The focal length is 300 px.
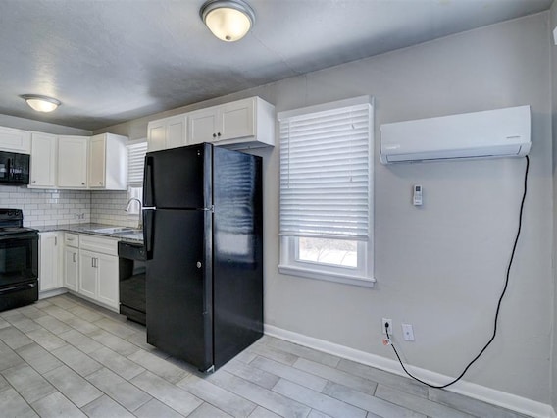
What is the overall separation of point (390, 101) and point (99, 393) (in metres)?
2.94

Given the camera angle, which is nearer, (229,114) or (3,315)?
(229,114)

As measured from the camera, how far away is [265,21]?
6.20 ft

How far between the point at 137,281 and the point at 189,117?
1.77 metres

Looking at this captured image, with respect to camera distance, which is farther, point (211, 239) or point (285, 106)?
point (285, 106)

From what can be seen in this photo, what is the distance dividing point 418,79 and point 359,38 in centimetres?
52

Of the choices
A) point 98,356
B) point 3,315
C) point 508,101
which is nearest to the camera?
point 508,101

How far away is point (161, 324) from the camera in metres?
2.45

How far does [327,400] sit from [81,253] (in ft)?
10.8

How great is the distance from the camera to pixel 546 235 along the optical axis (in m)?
1.85

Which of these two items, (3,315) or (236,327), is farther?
(3,315)

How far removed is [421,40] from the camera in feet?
7.02

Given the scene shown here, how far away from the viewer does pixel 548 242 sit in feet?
6.06

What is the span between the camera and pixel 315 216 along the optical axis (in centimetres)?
260

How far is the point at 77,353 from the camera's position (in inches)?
96.3

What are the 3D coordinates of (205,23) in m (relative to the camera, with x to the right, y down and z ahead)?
(-0.45, -1.15, 1.81)

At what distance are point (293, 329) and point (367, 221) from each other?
1.21 metres

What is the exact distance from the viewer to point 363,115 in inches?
94.0

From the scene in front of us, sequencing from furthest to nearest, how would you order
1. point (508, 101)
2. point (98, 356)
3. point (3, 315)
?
point (3, 315) → point (98, 356) → point (508, 101)

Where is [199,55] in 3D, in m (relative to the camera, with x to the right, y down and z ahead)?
(-0.63, -1.21, 2.31)

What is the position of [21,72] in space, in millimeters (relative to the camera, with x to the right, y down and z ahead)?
(-2264, -1202, 2514)

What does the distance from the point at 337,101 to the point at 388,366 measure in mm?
2119

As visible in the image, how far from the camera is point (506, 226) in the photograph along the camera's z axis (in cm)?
194
